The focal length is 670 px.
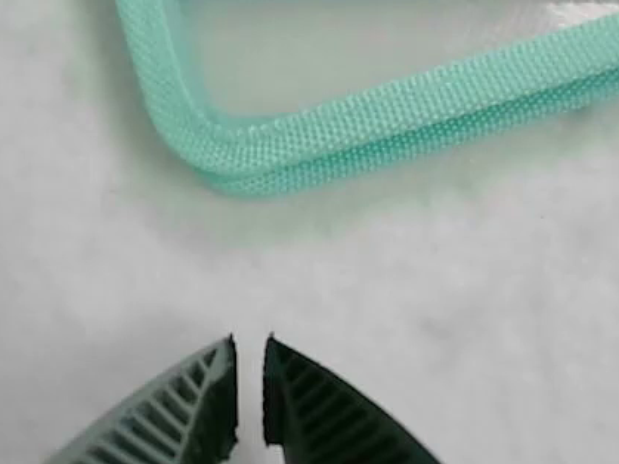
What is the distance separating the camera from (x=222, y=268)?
7.12 inches

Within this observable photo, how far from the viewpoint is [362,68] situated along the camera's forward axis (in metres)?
0.191

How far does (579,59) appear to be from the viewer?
0.569 ft

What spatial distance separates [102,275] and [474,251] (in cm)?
10.2

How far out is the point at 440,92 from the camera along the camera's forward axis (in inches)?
6.81

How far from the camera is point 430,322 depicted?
0.181 metres

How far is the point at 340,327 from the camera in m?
0.180

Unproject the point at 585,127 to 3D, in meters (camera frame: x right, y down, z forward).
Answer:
(0.076, -0.029, 0.190)

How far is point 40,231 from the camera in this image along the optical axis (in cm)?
18.2

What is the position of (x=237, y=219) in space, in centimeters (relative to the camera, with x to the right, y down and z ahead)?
(-2.0, -0.3, 18.3)

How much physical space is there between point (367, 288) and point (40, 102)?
10.7 centimetres

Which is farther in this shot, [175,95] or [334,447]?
[175,95]

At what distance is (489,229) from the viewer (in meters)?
0.185

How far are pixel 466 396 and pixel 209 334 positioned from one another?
69 millimetres

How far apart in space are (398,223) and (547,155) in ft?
0.149

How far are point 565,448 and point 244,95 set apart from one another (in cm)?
12.8

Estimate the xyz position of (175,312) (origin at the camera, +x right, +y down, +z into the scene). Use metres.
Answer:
(-0.036, 0.022, 0.178)

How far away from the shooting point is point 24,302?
17.8 cm

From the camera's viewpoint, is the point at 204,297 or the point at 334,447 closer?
the point at 334,447

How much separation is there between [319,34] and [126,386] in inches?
4.41

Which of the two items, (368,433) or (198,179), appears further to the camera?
(198,179)
